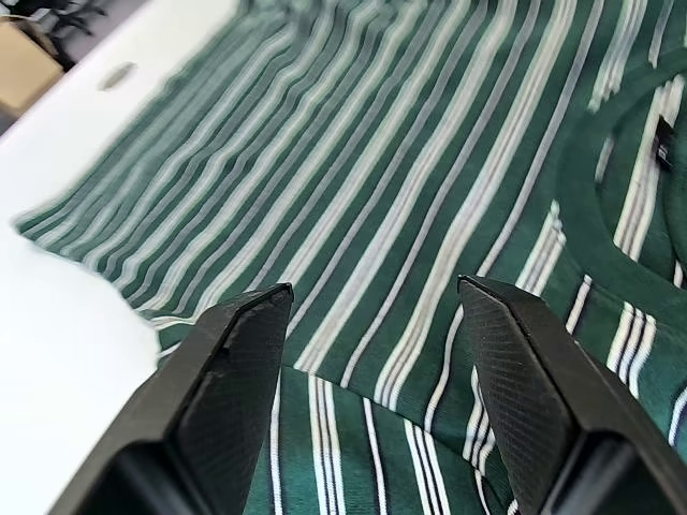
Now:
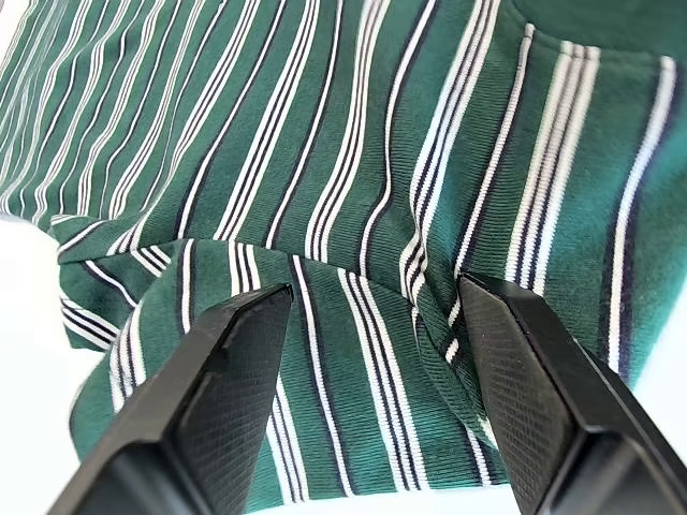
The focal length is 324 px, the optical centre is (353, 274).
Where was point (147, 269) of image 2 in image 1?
hidden
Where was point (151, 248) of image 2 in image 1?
hidden
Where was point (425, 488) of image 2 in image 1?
out of view
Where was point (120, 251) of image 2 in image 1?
hidden
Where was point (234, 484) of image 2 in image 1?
on the gripper
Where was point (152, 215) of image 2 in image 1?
hidden
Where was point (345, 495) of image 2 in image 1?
out of view
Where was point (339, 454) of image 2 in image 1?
out of view
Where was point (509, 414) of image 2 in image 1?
on the gripper
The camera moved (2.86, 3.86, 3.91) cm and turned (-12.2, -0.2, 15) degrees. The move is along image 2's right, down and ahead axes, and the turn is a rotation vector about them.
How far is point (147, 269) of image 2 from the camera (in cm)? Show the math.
Same point in image 1: hidden, so can't triangulate
Depth ≈ 14.3 cm
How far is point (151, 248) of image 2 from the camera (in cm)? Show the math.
Same point in image 1: hidden, so can't triangulate
Depth ≈ 14.5 cm
